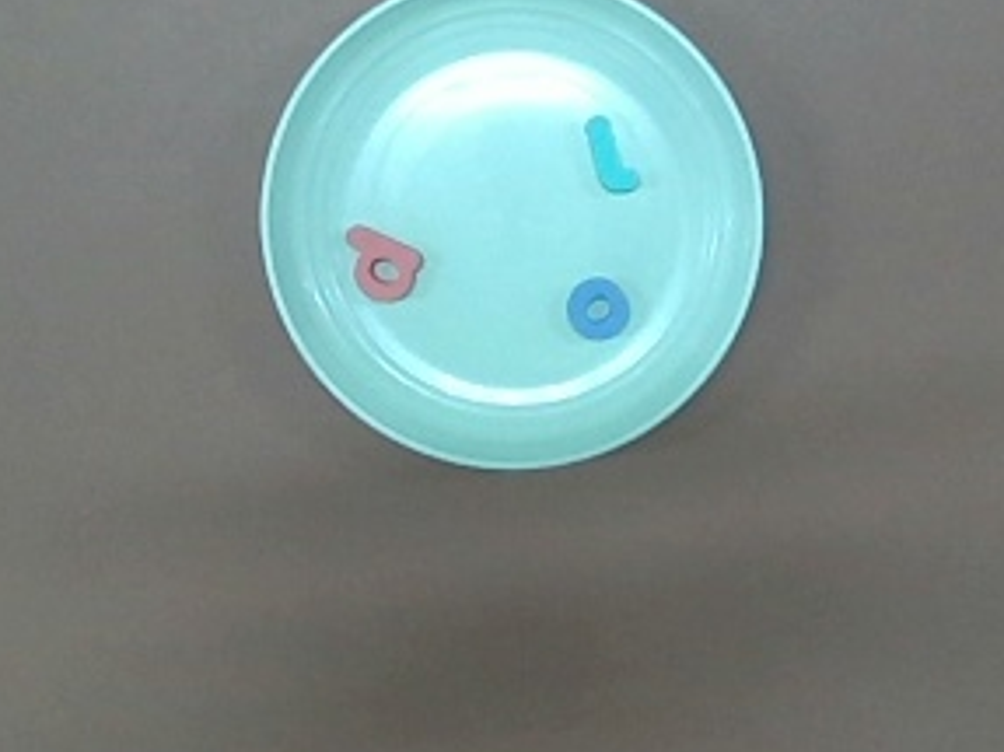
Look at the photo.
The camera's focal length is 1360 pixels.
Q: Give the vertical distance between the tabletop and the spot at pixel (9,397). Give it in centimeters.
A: It's 0.0 cm up.
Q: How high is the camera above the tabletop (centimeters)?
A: It's 55.7 cm up.
